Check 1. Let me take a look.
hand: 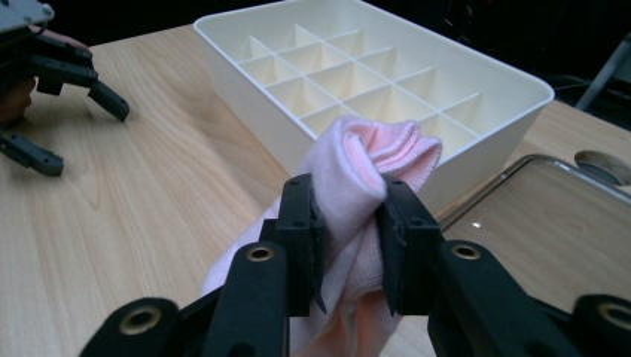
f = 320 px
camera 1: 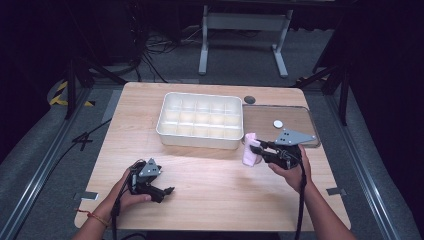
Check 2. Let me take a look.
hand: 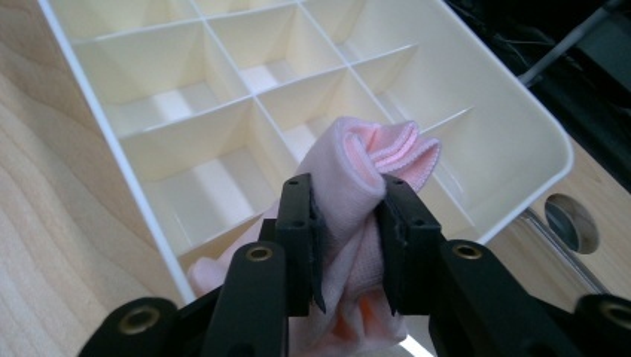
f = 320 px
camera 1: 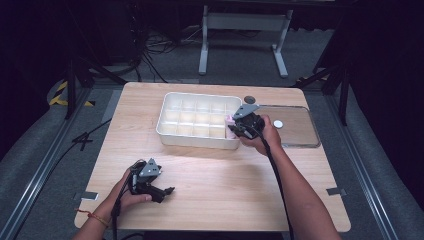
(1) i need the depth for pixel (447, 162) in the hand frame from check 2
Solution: Pixel (447, 162) in the hand frame from check 2 sits about 23.0 cm away.
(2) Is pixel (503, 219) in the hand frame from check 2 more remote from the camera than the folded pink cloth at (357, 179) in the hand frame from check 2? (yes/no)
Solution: Yes
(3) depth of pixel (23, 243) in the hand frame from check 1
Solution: 23.2 cm or so.
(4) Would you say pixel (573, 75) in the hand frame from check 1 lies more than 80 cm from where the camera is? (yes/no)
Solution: Yes
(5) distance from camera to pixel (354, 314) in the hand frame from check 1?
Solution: About 9.7 cm.
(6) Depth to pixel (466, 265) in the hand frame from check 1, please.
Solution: That's 6.2 cm.
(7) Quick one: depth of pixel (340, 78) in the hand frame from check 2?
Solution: About 19.7 cm.
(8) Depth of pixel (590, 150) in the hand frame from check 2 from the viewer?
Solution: I'd estimate 133.9 cm.
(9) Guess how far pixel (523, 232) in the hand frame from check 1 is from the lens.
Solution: It's roughly 24.8 cm from the lens.
